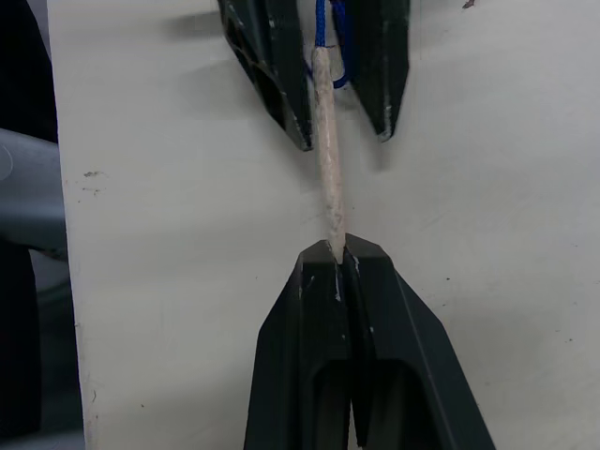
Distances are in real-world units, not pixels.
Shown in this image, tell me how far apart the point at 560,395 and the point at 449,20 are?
12.7cm

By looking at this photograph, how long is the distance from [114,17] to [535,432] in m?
0.196

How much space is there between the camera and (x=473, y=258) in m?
0.103

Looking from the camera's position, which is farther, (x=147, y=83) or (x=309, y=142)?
(x=147, y=83)

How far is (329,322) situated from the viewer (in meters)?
0.063

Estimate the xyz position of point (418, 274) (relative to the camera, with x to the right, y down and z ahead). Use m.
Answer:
(0.033, 0.015, 0.102)

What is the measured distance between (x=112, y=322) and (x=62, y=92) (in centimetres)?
8.9

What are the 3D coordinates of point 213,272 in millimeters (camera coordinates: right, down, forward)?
(-24, 14, 103)

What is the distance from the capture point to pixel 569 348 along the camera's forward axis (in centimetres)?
9.3

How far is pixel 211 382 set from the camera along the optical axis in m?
0.092

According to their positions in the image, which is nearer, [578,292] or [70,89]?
[578,292]

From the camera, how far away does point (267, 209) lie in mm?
110

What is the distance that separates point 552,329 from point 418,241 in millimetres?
41

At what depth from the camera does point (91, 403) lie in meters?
0.090

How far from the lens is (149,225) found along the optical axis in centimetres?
11.0

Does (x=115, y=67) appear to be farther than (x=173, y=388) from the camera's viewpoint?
Yes

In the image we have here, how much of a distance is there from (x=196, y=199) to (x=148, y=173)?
0.019 metres

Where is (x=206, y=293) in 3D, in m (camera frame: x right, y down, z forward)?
(-0.025, 0.020, 0.101)

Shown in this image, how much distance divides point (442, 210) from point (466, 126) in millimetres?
32

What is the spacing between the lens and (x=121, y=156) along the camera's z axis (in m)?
0.121

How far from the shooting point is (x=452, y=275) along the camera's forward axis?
10.1 cm
